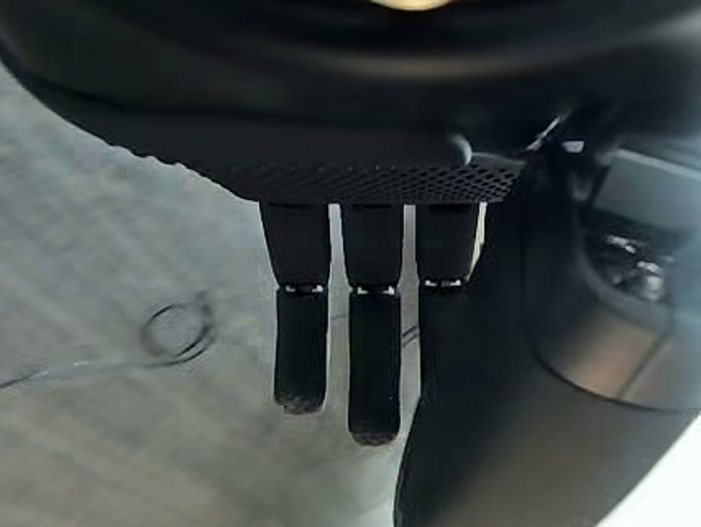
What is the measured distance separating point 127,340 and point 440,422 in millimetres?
888

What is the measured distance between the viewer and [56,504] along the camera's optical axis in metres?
0.851

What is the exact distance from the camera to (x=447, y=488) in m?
0.074

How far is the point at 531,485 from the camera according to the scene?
2.56 inches

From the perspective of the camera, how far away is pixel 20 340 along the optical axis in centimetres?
74.0

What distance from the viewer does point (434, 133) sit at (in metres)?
0.055

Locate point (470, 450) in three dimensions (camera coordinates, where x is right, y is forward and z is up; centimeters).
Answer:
(1.6, 6.5, -2.6)

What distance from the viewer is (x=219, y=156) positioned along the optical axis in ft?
0.215

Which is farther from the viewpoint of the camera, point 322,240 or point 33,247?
point 33,247

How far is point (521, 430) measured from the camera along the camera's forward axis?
5.9cm

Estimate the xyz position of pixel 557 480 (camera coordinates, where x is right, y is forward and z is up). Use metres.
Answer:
(0.028, 0.063, -0.029)

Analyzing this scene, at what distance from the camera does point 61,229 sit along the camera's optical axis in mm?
745

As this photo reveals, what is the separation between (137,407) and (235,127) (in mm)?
971

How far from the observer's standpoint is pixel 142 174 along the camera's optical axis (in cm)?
81.7

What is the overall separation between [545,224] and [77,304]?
85.1cm

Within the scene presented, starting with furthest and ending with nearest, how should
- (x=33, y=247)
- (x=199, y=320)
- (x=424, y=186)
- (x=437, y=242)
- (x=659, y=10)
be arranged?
(x=199, y=320)
(x=33, y=247)
(x=437, y=242)
(x=424, y=186)
(x=659, y=10)

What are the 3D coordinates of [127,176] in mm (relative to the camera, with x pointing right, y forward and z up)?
(-328, 798, 127)

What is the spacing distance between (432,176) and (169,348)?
0.939 m

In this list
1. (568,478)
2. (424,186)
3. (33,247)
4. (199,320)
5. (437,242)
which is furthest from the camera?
(199,320)

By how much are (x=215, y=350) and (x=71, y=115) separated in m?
1.009

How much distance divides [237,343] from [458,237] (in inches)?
38.74

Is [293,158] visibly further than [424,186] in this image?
No

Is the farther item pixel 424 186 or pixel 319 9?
pixel 424 186
